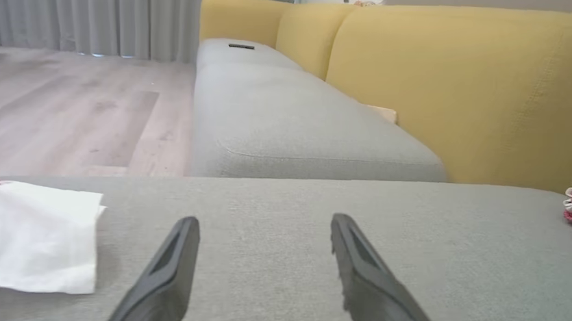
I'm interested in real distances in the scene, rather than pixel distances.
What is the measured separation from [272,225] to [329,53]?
1547mm

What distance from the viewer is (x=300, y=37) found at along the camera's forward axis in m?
2.190

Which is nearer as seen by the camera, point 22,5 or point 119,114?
point 119,114

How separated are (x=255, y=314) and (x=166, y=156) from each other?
126.2cm

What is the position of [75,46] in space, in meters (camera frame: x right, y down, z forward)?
(-2.139, -1.167, 3.342)

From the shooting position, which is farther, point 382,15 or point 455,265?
point 382,15

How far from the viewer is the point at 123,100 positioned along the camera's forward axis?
6.727 ft

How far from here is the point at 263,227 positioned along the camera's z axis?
0.342 m

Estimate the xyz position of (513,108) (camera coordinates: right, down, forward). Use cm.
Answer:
(46.9, -10.6, 72.4)

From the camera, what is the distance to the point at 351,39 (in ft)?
4.980

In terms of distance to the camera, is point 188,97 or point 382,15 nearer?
point 382,15

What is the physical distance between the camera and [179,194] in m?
0.391

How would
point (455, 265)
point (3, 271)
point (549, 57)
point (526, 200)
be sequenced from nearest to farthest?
point (3, 271), point (455, 265), point (526, 200), point (549, 57)

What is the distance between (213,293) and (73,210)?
0.126 metres

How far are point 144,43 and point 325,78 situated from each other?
2514mm

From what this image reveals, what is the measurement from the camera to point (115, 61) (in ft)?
10.240

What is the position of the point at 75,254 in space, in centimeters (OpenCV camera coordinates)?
(-15.6, 6.9, 23.1)

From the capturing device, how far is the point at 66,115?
166.4cm

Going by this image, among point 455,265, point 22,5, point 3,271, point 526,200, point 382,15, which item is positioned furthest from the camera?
point 22,5

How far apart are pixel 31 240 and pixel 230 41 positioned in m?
2.200

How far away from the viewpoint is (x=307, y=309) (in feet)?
0.821

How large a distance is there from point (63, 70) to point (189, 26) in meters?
1.410

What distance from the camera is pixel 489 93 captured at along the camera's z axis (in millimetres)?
776
